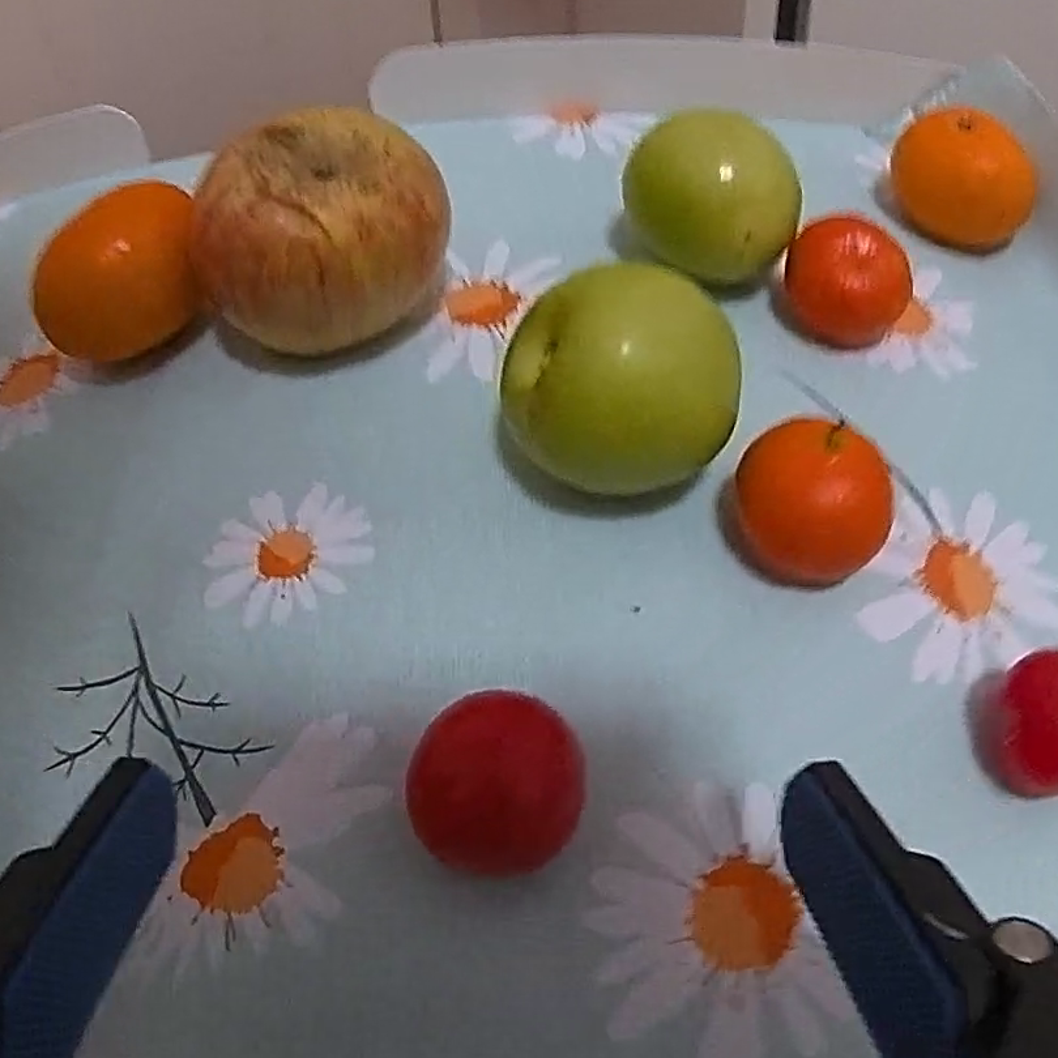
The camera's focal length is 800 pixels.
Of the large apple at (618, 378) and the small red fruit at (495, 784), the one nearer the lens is the small red fruit.
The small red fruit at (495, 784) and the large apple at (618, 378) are 0.08 meters apart.
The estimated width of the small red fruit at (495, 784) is 0.03 meters.
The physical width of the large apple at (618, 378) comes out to 0.05 meters.
